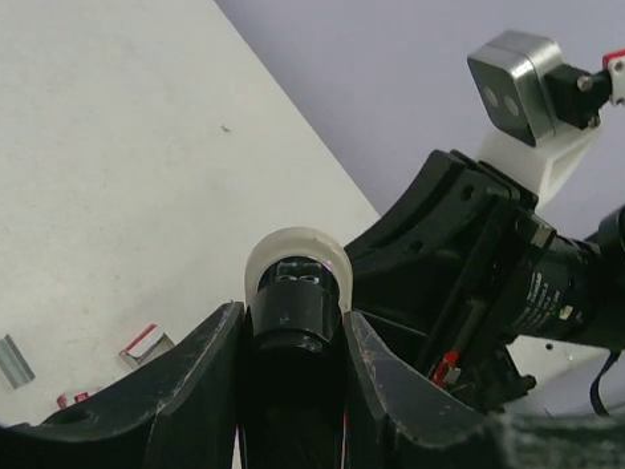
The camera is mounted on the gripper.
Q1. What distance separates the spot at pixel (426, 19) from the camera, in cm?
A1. 71.4 cm

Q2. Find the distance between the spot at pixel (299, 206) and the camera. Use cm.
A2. 66.6 cm

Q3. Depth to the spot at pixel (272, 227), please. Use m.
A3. 0.607 m

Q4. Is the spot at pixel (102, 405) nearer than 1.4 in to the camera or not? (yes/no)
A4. no

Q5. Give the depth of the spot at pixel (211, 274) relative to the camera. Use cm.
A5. 50.4 cm

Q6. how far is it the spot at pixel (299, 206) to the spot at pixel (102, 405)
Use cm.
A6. 59.6 cm

